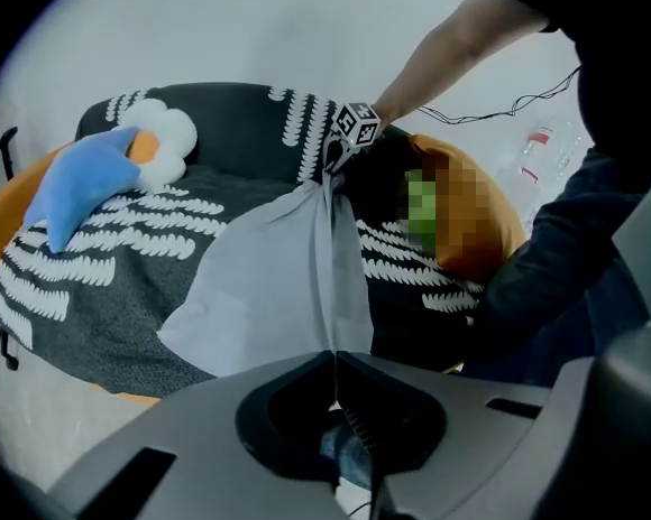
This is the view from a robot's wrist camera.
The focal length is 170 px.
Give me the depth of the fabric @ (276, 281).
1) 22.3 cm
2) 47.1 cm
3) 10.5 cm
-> 1) 22.3 cm
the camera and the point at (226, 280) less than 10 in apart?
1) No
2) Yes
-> 2) Yes
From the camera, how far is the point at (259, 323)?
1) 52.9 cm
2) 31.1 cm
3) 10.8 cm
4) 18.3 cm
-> 4) 18.3 cm
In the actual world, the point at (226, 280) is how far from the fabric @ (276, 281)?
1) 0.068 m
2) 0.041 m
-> 1) 0.068 m
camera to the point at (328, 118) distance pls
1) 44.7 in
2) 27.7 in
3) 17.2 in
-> 3) 17.2 in
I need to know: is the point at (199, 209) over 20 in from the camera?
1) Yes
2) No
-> 2) No
